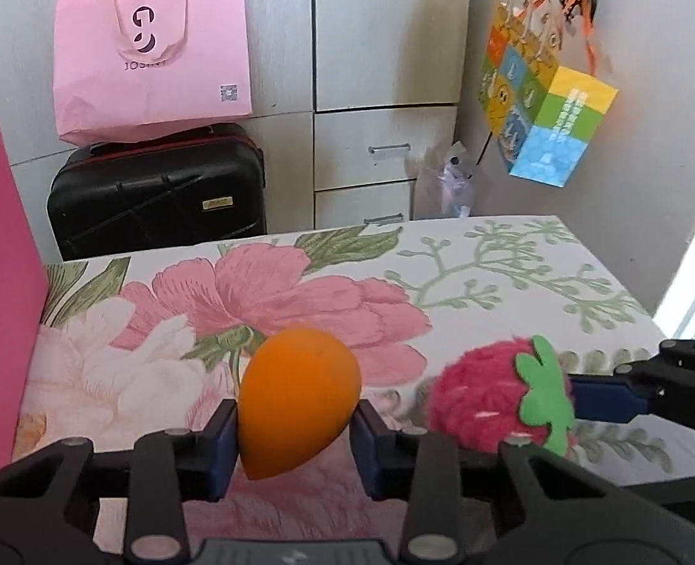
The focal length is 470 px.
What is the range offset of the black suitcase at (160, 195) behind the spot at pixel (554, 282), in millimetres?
372 millimetres.

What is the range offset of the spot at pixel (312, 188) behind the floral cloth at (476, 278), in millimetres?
737 millimetres.

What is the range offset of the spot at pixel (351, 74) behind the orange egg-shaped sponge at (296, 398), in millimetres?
750 millimetres.

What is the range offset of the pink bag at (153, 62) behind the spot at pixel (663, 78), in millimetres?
148 millimetres.

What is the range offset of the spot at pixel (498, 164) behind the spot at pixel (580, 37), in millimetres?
355 millimetres.

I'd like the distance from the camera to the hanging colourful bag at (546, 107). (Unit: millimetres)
580 millimetres.

